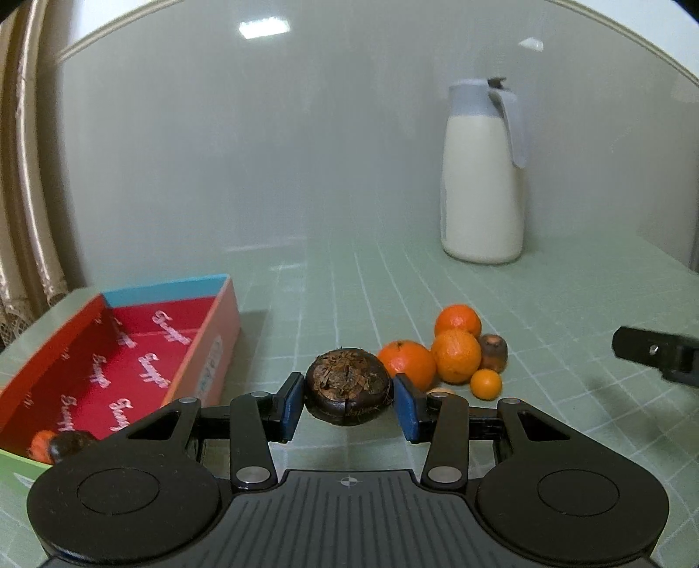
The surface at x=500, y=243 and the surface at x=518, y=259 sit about 5.9 centimeters from each other.
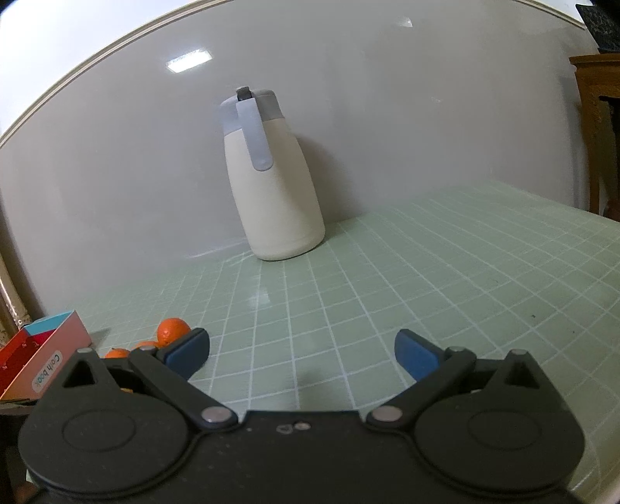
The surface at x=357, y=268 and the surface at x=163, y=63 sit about 53.5 centimeters from each other.
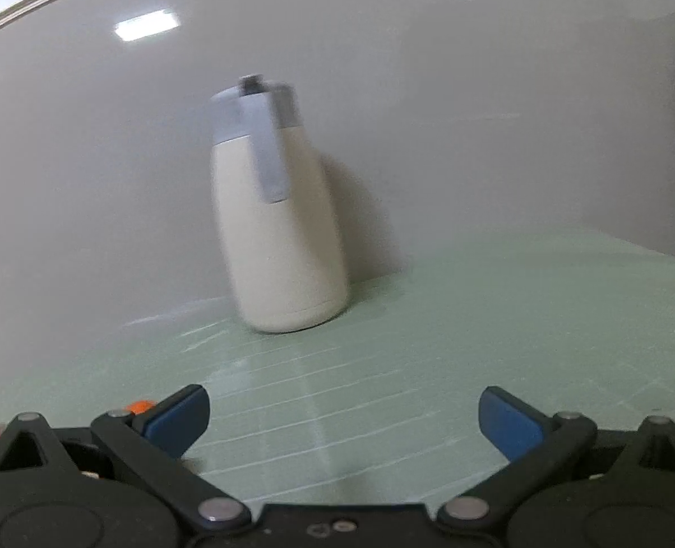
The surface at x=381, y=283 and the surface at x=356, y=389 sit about 24.1 centimeters from each other.
